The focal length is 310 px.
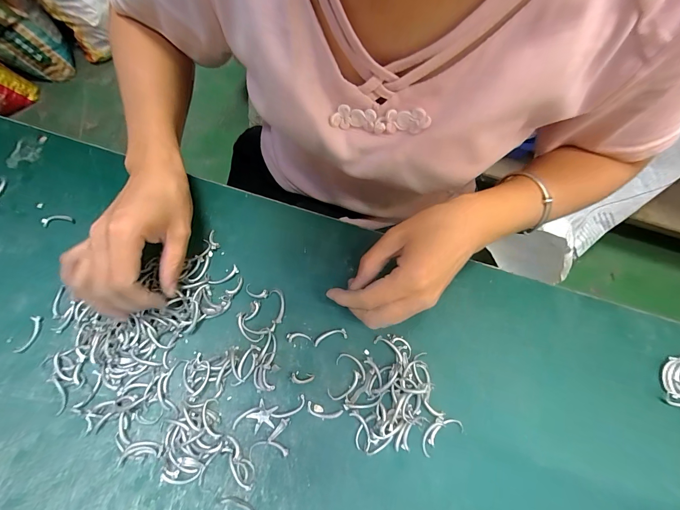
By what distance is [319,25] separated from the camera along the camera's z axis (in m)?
0.20

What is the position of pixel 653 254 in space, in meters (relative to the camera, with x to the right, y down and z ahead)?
(1.214, -0.003, 1.210)

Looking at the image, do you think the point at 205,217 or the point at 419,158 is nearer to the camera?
the point at 419,158

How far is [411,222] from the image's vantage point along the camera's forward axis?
241mm

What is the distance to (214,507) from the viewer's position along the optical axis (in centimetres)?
23.5

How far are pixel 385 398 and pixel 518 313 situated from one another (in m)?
0.14

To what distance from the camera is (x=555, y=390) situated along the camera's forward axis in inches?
10.54

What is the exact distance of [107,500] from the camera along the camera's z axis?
0.24 m

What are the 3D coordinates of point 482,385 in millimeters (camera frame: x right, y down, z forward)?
(121, 111, 266)

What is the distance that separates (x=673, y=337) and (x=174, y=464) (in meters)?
0.44

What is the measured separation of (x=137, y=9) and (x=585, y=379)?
1.705 feet

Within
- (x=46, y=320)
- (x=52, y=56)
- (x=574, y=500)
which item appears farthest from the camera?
(x=52, y=56)

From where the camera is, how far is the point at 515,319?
0.28 metres

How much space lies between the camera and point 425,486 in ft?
0.79

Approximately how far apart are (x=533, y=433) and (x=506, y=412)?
27 millimetres

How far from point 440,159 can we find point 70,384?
348 millimetres

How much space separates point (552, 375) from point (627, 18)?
25.4 cm

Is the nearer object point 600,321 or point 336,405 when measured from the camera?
point 336,405

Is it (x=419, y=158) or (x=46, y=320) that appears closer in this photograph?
(x=419, y=158)

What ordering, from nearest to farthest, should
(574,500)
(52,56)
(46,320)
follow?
(574,500) → (46,320) → (52,56)

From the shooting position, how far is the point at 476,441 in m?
0.25

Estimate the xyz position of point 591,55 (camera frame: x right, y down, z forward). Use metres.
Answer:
(0.144, -0.114, 0.180)

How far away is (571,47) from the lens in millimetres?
173
